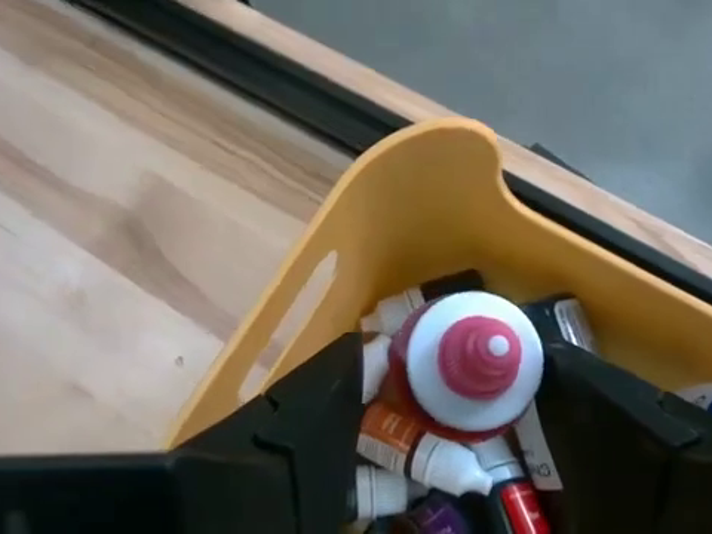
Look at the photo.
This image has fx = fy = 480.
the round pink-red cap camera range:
91 mm
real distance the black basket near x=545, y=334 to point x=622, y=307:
not found
